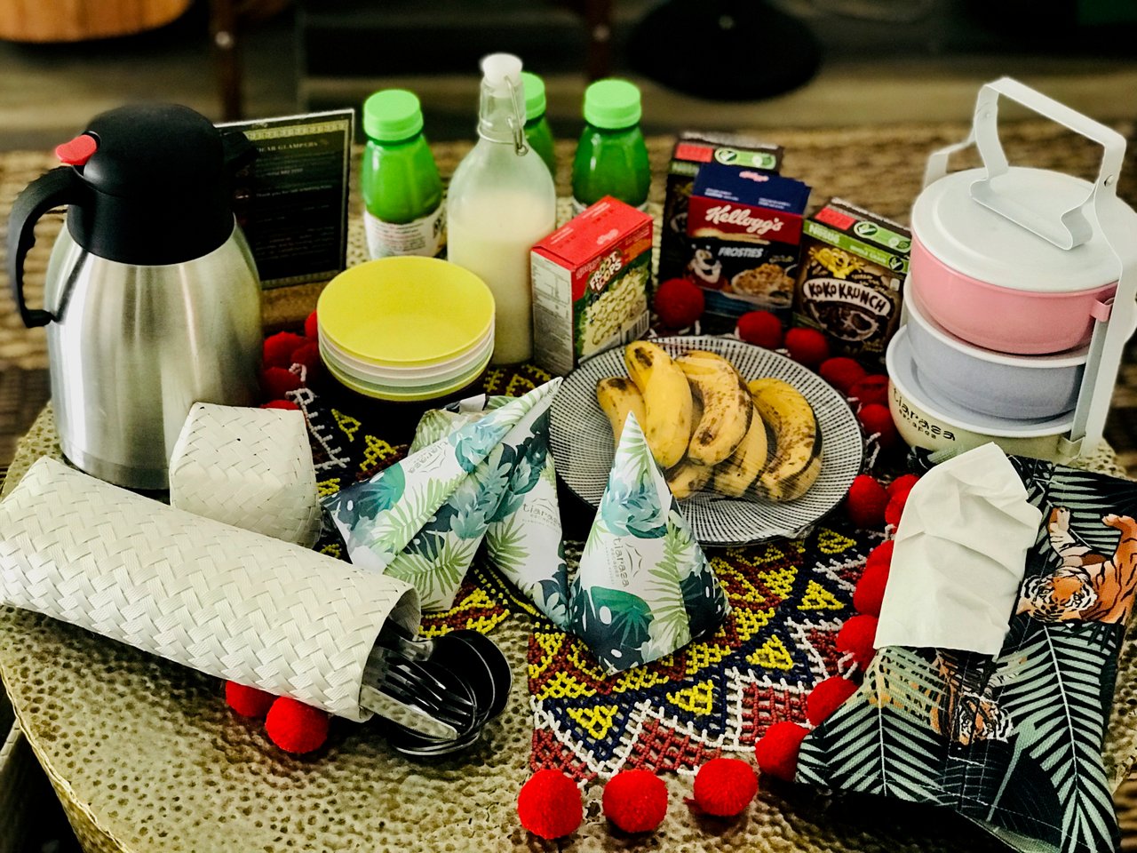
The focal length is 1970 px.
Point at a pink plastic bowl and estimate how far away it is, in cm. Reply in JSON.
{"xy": [1003, 309], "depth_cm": 137.8}
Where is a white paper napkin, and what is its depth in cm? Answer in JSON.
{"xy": [958, 555], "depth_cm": 131.1}
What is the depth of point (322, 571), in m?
1.278
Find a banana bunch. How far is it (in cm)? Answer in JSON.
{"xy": [714, 423], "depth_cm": 143.0}
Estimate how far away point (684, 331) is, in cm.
160.3
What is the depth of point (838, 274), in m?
1.525
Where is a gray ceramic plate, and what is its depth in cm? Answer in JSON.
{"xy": [710, 507], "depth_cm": 142.9}
